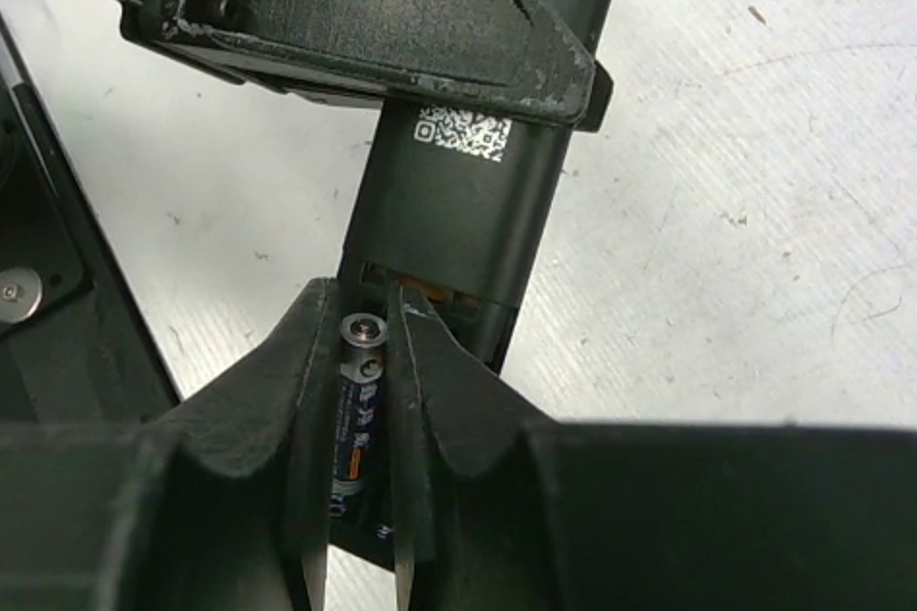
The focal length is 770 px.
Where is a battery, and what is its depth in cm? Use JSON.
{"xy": [362, 364], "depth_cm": 14.6}
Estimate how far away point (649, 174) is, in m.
0.366
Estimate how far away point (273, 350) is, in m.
0.105
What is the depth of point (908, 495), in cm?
3.2
